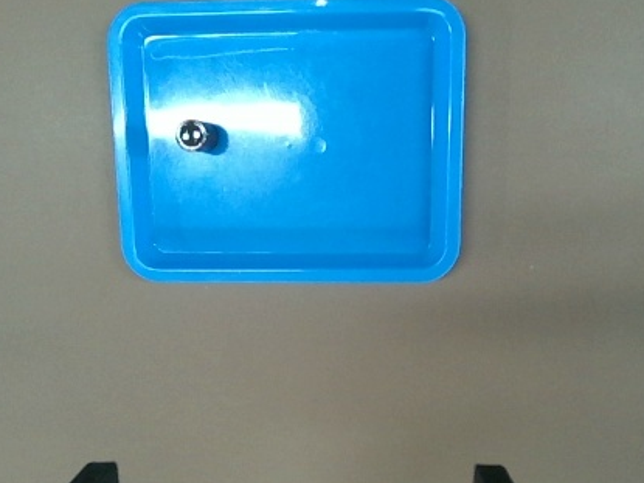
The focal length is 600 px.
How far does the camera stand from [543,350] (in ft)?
2.015

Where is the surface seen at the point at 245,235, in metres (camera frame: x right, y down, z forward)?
(-0.078, -0.006, 0.620)

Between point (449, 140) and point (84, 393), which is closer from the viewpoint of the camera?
point (449, 140)

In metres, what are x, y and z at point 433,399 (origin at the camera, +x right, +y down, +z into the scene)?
(0.119, 0.169, 0.630)

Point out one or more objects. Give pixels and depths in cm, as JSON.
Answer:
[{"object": "capacitor", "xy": [194, 132], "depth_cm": 57.0}]

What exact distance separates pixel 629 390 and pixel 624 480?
10.3 cm

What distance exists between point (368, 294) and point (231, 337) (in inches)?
5.99

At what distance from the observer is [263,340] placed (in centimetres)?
63.5

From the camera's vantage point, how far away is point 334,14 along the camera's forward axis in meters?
0.561

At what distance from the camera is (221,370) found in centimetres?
64.3

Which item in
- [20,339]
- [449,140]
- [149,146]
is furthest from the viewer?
[20,339]

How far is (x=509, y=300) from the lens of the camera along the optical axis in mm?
609

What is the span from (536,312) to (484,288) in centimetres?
5.9

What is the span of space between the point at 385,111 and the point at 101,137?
11.30 inches

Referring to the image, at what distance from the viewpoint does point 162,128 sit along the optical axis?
0.610 meters

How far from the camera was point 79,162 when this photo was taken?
0.623 metres

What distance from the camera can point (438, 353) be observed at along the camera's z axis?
0.623m
